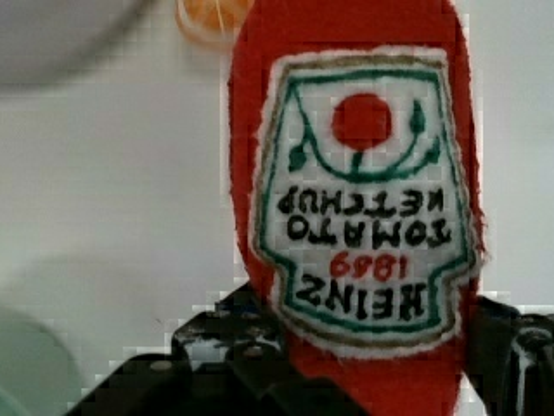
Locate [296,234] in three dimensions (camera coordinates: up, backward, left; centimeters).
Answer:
(-0.7, -13.8, -0.5)

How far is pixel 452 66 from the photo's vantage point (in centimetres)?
13.8

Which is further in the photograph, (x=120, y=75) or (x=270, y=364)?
(x=120, y=75)

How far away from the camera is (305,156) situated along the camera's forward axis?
0.449 feet

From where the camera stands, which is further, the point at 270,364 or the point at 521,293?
the point at 521,293

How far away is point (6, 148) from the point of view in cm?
30.0

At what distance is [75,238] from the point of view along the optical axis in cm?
29.7

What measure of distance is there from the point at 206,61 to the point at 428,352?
0.743 ft

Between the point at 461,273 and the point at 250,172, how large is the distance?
6.0cm

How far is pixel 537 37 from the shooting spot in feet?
1.06

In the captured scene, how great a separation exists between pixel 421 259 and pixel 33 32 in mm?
267

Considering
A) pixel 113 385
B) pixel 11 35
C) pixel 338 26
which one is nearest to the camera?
pixel 113 385

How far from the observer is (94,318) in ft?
0.96

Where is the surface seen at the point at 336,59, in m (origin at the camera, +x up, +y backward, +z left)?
(0.037, -0.135, -0.015)

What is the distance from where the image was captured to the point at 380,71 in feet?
0.44

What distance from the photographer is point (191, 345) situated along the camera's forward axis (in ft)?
0.38

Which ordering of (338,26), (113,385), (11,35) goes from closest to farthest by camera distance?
(113,385)
(338,26)
(11,35)

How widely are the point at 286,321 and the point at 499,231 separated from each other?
21.5 centimetres

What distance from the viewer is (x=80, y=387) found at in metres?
0.29

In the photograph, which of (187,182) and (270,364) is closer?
(270,364)

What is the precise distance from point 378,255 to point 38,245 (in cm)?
22.4

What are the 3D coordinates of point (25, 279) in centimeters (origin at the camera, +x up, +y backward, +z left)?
(-4.0, -29.2, 14.0)

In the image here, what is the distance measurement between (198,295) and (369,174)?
7.26 inches
